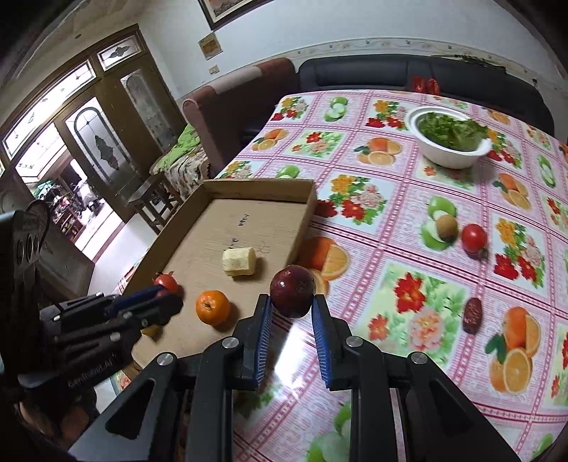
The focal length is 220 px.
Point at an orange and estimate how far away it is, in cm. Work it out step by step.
Position in the image: (213, 307)
Opposite edges: (203, 291), (222, 323)
Apparent span = √((222 - 203)² + (323 - 291)²) = 37 px
Actual span ≈ 3.5 cm
Distance from the camera = focal length · actual span / apparent span = 220 · 3.5 / 37 = 20.8 cm
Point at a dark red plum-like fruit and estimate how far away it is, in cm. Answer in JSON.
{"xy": [292, 291], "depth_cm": 11.2}
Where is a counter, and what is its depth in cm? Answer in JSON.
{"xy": [408, 284], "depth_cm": 18.6}
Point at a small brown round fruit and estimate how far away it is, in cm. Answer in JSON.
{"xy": [447, 226], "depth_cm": 18.9}
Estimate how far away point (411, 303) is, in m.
0.174
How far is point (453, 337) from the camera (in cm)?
13.9
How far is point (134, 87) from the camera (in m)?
1.774
